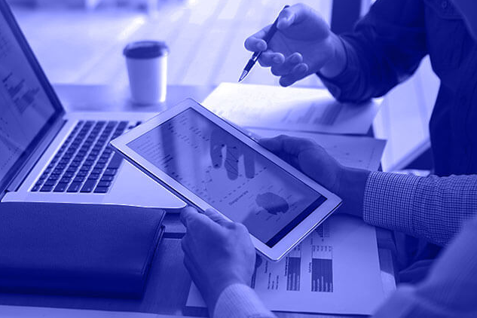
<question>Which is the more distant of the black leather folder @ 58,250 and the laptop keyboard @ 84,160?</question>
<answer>The laptop keyboard</answer>
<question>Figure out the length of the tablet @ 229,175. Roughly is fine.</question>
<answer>236 millimetres</answer>
